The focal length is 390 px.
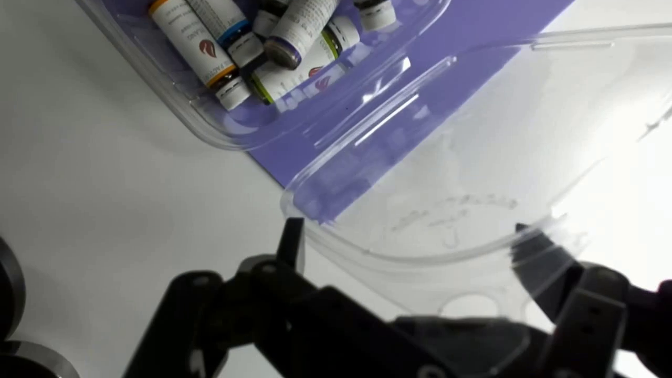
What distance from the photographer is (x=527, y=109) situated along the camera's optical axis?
30.2 centimetres

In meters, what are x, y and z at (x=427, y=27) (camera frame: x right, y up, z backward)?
(0.065, 0.119, -0.280)

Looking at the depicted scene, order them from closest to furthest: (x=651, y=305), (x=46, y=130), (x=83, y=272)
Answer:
(x=651, y=305)
(x=46, y=130)
(x=83, y=272)

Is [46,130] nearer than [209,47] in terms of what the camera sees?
No

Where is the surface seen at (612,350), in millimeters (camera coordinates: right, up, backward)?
(56, -32, -78)

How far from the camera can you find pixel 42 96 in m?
0.26

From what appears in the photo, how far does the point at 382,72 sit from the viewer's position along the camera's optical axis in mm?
284

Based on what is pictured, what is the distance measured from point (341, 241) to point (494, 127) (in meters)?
0.15

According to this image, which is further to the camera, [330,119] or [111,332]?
[111,332]

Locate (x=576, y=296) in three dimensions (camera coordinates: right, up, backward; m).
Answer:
(0.060, -0.027, -0.097)

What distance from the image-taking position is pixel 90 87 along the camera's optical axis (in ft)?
0.87

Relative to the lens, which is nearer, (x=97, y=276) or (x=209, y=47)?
(x=209, y=47)

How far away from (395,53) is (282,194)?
13.6cm

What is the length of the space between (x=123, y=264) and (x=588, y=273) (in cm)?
30.8

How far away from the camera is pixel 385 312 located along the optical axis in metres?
0.34

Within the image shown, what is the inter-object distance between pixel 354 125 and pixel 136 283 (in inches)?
8.40

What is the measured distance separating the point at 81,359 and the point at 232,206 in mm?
183

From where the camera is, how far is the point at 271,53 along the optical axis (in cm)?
24.8

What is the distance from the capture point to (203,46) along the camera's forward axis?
0.24m

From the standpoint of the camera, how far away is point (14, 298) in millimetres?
286

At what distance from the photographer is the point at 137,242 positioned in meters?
0.30

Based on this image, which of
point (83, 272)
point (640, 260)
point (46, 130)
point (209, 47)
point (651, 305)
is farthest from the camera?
point (640, 260)

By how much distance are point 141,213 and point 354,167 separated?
0.546ft
